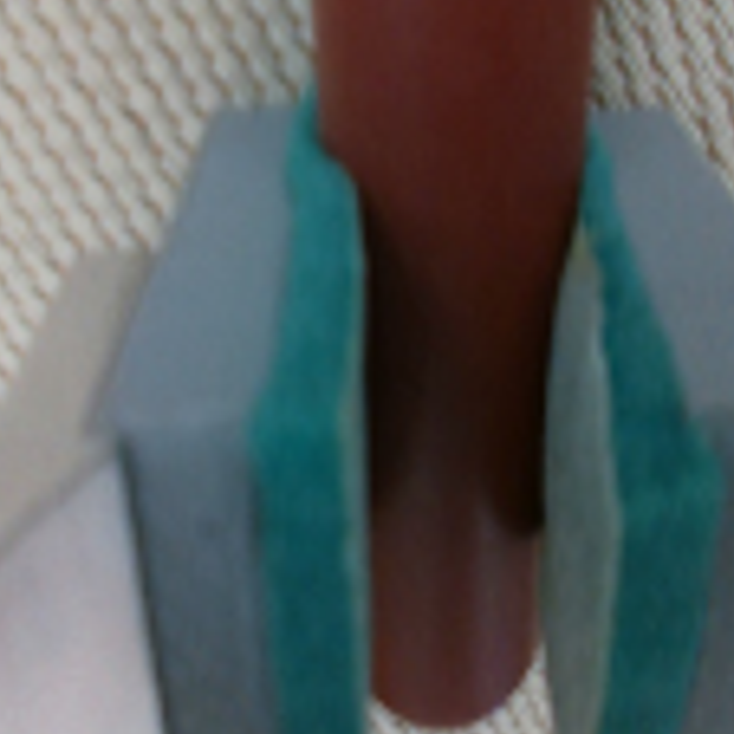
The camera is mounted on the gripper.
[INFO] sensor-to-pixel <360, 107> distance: 6.0 cm
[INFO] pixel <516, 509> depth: 7.4 cm
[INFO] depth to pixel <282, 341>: 5.2 cm
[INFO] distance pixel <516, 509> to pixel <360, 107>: 3.2 cm
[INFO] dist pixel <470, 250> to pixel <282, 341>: 1.8 cm
